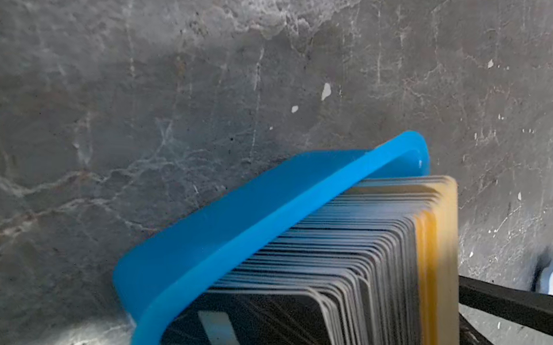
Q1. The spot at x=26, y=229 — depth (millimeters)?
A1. Roughly 85 millimeters

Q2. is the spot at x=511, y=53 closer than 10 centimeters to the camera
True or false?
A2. False

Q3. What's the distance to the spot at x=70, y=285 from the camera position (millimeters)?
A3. Roughly 94 millimeters

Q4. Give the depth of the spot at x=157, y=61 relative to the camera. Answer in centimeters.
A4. Roughly 10.0 centimeters

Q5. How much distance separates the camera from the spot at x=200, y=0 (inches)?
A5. Roughly 4.1 inches

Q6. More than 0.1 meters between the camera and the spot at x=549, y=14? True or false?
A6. True

